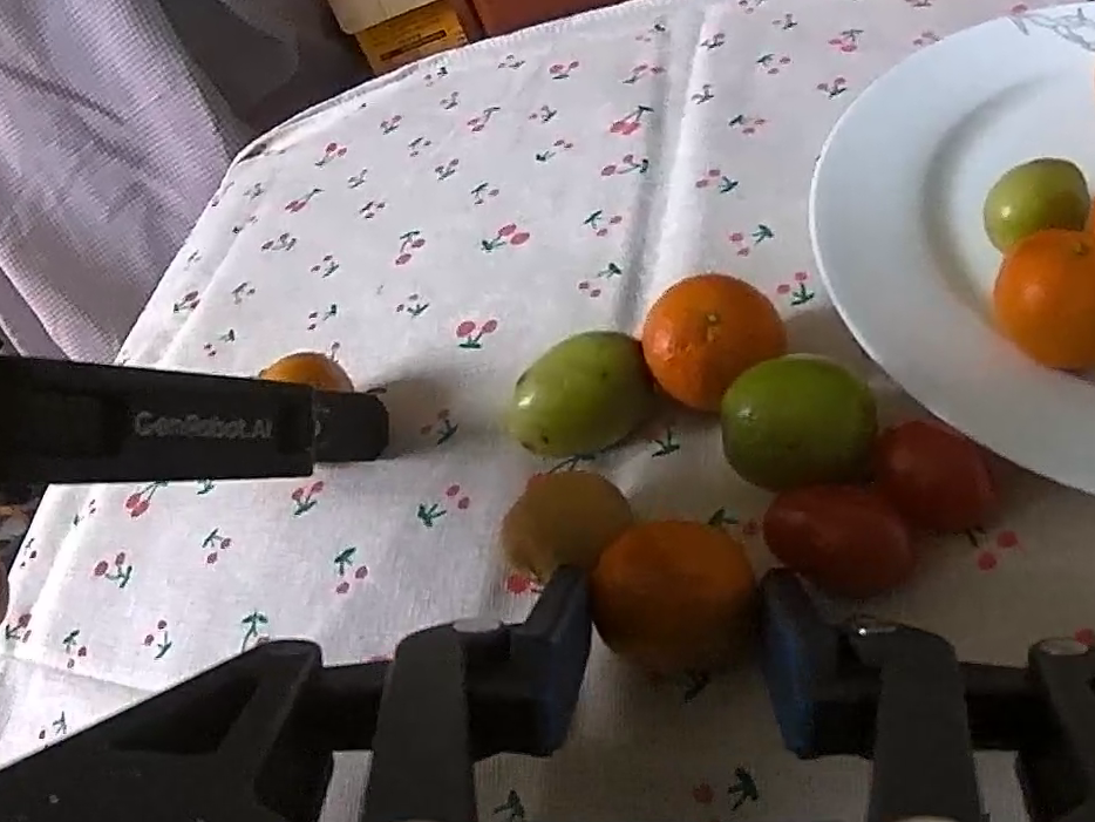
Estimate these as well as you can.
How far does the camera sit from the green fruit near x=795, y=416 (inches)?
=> Approximately 6.7 inches.
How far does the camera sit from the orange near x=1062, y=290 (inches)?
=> Approximately 6.6 inches.
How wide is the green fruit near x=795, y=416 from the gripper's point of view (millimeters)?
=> Somewhere near 31 millimeters.
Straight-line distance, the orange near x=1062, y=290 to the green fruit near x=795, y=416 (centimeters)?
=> Approximately 6.2 centimeters.
